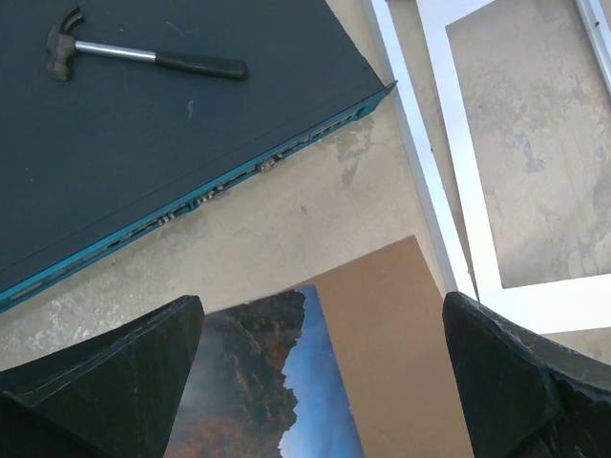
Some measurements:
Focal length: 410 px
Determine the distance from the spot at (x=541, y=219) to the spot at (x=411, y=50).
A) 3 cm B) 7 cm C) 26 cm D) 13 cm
C
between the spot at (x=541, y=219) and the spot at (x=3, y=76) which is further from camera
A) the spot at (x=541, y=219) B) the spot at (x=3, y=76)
A
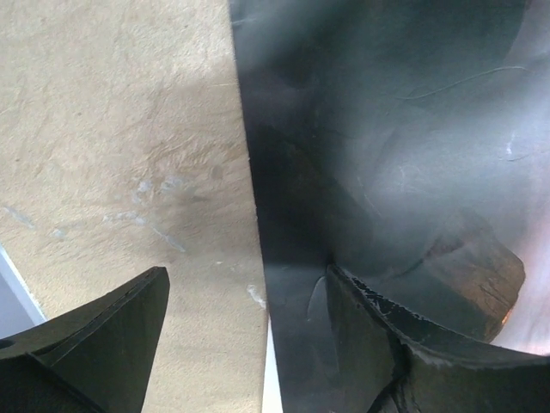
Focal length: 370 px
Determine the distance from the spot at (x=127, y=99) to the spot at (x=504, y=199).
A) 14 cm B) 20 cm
A
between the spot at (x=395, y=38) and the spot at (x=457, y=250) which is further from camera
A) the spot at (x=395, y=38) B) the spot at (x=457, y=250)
B
